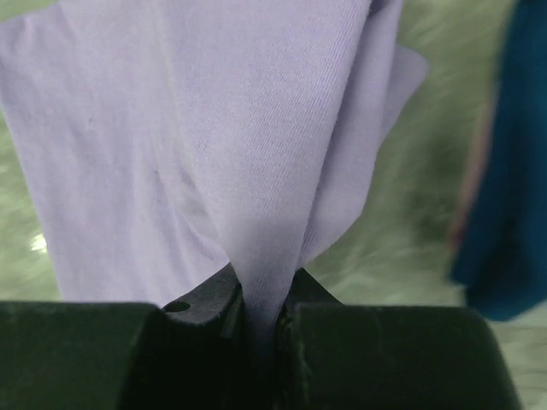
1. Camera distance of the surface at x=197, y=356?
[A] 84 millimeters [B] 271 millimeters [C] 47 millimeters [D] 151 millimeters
C
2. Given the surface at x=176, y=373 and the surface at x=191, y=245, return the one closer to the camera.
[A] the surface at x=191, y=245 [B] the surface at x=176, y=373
B
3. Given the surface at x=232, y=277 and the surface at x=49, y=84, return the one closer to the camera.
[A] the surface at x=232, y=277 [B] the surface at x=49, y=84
A
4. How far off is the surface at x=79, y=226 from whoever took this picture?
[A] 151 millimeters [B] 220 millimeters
B
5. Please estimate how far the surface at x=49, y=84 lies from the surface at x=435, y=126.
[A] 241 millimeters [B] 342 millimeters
A
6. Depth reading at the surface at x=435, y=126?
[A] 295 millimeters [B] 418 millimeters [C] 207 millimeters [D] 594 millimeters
C
